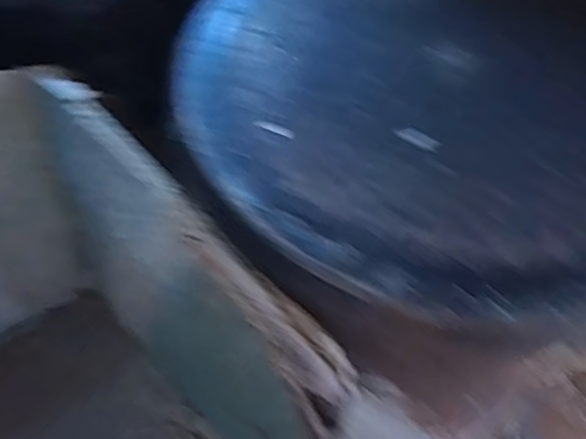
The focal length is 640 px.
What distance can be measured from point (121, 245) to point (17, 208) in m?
0.22

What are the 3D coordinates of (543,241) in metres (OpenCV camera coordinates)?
(0.234, 0.018, 0.658)

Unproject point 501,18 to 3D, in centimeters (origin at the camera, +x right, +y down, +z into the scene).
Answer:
(26.1, -25.9, 84.3)

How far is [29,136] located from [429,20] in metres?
0.65

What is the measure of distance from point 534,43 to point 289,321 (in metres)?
0.45

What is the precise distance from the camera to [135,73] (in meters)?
1.08

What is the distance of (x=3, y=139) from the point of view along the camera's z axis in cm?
99.0

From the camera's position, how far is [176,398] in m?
1.37

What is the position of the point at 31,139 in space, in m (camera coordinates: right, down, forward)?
(-0.443, -0.135, 1.031)

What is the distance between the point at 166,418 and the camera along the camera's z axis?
1.36 meters

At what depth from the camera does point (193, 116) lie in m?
0.75

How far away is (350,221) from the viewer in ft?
2.23

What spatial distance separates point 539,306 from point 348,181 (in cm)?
21.6

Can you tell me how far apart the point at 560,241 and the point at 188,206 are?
0.41m

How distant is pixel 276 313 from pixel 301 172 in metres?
0.17

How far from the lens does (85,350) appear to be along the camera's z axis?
55.31 inches

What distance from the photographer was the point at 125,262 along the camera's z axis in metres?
1.14

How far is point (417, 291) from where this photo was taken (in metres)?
0.63
